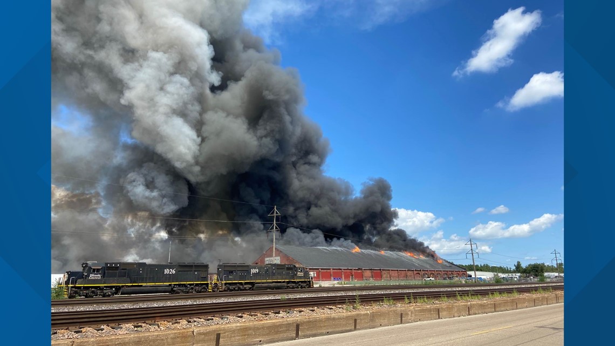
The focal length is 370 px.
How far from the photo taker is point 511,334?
11312mm

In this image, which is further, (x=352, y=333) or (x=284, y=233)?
(x=284, y=233)

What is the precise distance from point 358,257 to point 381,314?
173 feet

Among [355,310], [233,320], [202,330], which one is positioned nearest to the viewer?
[202,330]

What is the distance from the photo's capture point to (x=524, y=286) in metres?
41.2

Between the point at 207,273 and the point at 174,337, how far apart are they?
25672mm

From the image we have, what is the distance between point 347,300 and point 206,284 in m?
17.5

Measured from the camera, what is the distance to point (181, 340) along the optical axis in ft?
29.5

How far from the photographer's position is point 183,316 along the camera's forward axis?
1463 cm

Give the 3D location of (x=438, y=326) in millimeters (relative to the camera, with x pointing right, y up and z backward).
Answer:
(4663, -5480, -13047)

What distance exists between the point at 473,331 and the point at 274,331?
6.37 metres

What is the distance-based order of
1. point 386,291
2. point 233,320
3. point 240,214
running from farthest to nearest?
point 240,214
point 386,291
point 233,320

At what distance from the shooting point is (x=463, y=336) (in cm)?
1086

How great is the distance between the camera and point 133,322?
13102 millimetres

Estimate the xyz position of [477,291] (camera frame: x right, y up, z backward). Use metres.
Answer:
(14.02, -9.73, -30.16)

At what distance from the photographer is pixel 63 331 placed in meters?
11.5

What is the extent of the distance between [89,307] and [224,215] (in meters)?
44.8

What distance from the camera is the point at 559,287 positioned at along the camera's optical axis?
1617 inches

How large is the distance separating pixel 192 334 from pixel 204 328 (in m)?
0.35

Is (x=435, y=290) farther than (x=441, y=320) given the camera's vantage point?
Yes

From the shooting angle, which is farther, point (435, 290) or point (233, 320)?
point (435, 290)

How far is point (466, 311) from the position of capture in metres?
17.2

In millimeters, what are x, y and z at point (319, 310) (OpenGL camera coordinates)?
(561, -6329, -16906)
